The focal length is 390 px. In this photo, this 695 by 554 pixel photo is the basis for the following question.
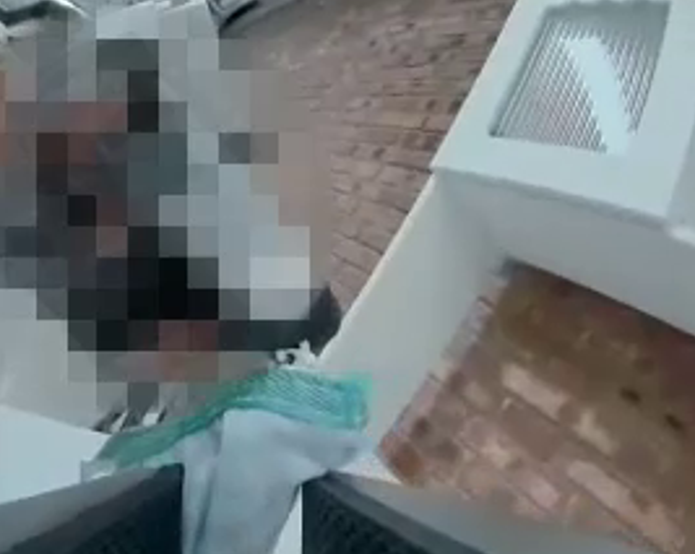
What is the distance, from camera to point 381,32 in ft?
4.57

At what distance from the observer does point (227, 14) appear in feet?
9.58

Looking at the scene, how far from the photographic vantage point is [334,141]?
131.3cm

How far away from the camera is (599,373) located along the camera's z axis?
58.5cm

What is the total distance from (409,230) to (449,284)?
0.14 meters

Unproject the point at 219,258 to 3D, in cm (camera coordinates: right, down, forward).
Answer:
(-3.2, -0.5, 9.4)

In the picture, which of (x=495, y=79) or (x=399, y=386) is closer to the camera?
(x=495, y=79)

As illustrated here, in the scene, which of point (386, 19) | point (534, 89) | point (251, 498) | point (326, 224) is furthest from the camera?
point (386, 19)

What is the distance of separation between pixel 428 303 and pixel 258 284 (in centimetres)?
55.1

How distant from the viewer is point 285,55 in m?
1.94

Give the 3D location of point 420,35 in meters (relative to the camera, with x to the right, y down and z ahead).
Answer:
(0.275, -0.806, 1.233)

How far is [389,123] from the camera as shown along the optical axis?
45.79 inches

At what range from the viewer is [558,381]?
62.2 centimetres

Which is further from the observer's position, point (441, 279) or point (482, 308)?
point (482, 308)

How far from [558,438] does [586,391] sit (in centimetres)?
8.4

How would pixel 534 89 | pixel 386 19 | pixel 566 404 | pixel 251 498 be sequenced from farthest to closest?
pixel 386 19, pixel 566 404, pixel 534 89, pixel 251 498

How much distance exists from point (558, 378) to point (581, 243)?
10.18 inches

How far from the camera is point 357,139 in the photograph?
1234 mm

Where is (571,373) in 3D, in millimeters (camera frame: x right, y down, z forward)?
(366, 150, 614)

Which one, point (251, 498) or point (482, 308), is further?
point (482, 308)

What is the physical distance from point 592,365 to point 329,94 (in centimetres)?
128.6

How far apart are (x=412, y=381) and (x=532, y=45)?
1.798ft

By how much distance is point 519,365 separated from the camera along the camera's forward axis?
67.3 centimetres
